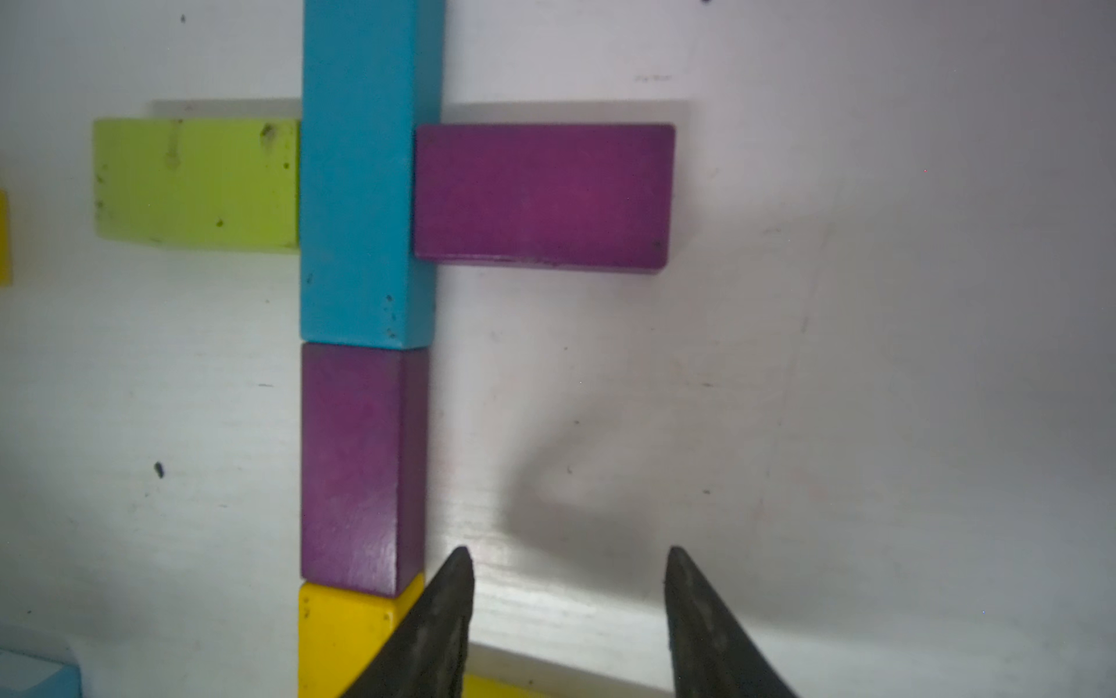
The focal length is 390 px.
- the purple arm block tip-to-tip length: 5.9 cm
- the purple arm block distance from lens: 8.7 cm
